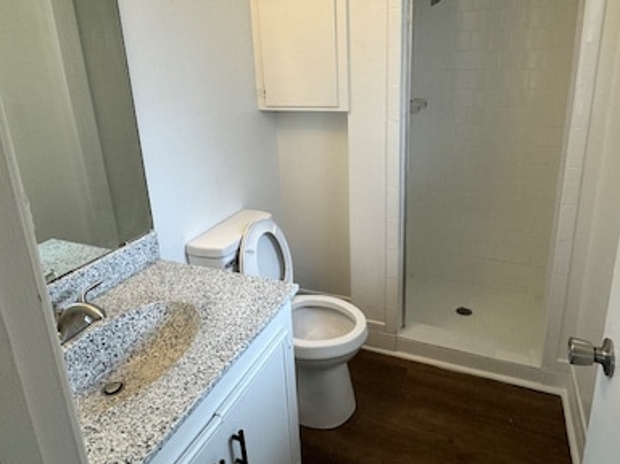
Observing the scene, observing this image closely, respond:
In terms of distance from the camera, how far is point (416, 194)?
268cm

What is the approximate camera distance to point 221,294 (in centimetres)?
121

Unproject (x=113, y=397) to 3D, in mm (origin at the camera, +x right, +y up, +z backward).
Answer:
(-477, -391, -1076)

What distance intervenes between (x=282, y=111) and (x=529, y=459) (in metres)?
1.81

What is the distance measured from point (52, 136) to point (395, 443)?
1.61 m

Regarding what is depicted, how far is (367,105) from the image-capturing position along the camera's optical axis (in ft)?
5.46

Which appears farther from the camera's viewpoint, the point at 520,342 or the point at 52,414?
the point at 520,342

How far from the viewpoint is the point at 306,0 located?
1.58 meters

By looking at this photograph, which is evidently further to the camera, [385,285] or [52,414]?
[385,285]

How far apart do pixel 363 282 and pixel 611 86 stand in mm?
1338

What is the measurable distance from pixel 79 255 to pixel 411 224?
6.86 ft

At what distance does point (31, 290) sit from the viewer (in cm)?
36

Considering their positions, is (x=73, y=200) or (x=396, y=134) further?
(x=396, y=134)

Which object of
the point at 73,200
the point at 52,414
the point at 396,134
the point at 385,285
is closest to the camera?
the point at 52,414

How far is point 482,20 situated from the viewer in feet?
6.78

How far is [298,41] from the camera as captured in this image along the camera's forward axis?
1.67m

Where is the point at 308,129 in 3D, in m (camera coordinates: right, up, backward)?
(0.00, 0.55, -2.00)

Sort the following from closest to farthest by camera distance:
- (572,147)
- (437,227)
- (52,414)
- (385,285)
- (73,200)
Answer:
1. (52,414)
2. (73,200)
3. (572,147)
4. (385,285)
5. (437,227)

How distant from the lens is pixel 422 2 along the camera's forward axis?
7.07 feet

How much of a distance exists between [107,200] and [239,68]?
2.73ft

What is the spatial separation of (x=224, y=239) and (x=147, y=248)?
11.6 inches

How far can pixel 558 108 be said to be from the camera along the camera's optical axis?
2.07 m

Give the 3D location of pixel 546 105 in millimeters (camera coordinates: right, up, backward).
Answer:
(1357, 730, -2093)
